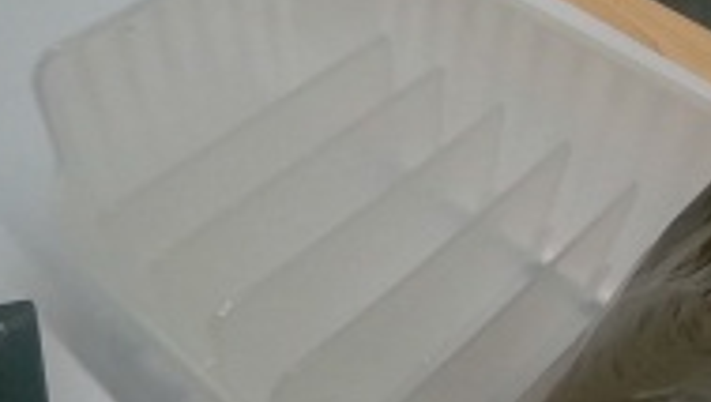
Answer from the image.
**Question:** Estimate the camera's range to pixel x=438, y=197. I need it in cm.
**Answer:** About 27.2 cm

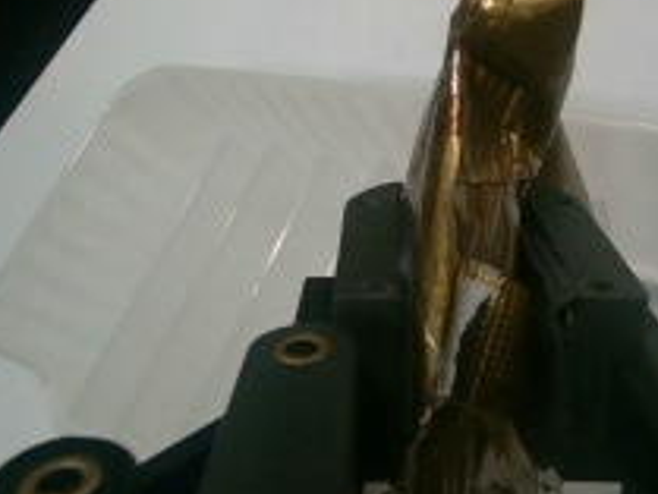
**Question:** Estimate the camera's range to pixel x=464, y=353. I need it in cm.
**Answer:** About 7.8 cm

